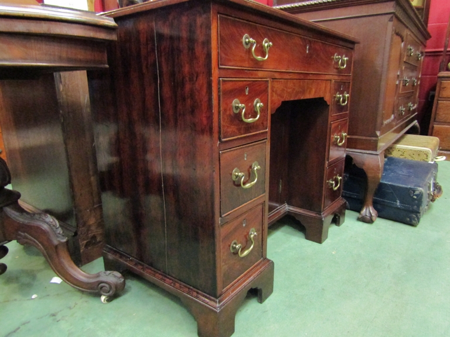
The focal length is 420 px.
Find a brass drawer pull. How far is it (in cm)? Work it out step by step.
Pixel: (242, 107)
Edges: (232, 107), (260, 112)
Span in pixels = sqrt((260 - 232)**2 + (112 - 107)**2) = 28 px
Physical span ~ 7.4 cm
Distance = focal length * physical span / span in pixels = 420 * 7.4 / 28 = 111.0 cm
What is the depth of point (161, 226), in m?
1.289
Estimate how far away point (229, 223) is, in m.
1.196
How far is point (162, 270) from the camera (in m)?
1.334
